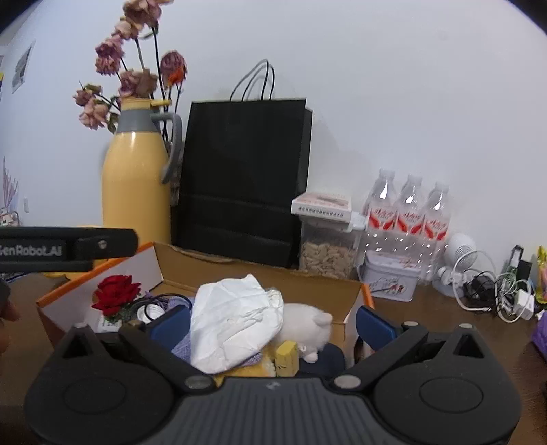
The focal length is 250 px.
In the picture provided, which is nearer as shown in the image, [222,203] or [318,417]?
[318,417]

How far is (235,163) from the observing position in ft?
1.525

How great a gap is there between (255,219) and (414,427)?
17.94 inches

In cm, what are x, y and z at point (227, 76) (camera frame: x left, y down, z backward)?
(11.2, -41.6, -51.2)

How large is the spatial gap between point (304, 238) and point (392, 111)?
0.339 metres

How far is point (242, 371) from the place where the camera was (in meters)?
0.164

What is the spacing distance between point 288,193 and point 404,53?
0.436 m

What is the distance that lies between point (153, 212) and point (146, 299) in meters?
0.211

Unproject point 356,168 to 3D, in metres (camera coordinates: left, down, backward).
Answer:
(-0.177, -0.169, -0.508)

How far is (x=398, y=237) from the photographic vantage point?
1.555ft

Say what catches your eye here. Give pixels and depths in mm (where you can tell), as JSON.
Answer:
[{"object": "tall black paper bag", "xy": [242, 178], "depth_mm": 467}, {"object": "open cardboard box", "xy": [260, 274]}, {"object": "crumpled white bag", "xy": [236, 322], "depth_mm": 180}, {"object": "dark wooden table", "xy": [427, 318], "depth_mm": 368}, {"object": "white plush toy", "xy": [308, 325], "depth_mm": 217}, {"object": "red rose", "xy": [116, 294], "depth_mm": 221}]

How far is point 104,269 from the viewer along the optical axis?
276 mm

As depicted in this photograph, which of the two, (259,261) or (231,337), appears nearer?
(231,337)

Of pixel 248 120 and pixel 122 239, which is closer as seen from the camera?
pixel 122 239

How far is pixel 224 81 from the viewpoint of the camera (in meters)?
0.518

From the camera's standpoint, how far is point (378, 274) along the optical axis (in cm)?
42.1

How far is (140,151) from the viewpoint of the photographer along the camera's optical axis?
36.9 centimetres

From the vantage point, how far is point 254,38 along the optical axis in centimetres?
46.3
